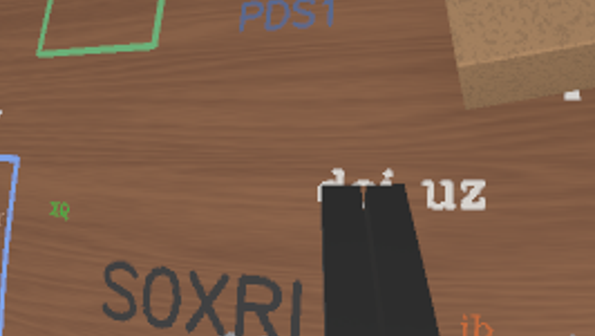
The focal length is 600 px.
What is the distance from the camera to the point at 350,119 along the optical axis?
210mm

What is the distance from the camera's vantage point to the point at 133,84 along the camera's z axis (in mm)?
243

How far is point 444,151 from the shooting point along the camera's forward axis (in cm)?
19.7

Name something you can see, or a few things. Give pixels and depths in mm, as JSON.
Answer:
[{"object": "box", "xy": [580, 12], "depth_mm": 145}]

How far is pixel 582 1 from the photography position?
145mm

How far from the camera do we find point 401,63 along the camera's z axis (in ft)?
0.68

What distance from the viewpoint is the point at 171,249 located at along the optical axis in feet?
0.73

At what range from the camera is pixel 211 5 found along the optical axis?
0.778 feet
